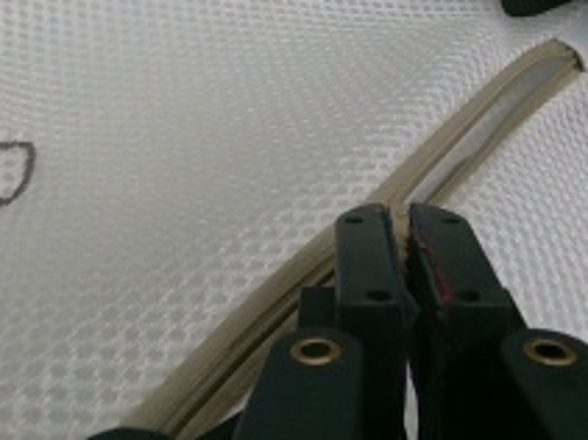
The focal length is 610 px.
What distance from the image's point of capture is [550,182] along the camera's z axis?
0.530 feet

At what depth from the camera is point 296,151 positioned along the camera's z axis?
0.165m

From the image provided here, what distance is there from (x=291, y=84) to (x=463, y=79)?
0.053m

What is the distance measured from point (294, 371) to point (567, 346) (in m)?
0.033

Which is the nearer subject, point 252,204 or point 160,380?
point 160,380

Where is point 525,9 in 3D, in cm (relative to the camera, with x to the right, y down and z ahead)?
(7.8, -7.1, 19.7)

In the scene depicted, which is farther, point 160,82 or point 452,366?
point 160,82

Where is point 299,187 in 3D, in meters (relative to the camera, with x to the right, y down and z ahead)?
(0.002, -0.008, 0.146)

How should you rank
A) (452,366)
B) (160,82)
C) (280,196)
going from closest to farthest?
(452,366), (280,196), (160,82)

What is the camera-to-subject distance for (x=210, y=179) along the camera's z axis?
165 mm

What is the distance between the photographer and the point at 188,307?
0.370ft

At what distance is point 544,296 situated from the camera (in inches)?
5.37

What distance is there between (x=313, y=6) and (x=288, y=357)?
167 millimetres

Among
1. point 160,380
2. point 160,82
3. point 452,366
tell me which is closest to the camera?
point 452,366

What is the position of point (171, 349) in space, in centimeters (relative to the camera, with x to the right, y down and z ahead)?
(-2.1, 2.2, 10.6)

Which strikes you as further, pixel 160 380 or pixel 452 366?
pixel 160 380

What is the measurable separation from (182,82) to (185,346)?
10.9cm

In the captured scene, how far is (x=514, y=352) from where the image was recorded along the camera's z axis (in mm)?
69

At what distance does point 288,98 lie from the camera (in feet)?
0.603

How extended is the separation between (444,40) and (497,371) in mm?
146

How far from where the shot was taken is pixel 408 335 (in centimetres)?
8.5

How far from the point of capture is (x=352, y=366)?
0.069 meters

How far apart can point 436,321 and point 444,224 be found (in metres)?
0.024
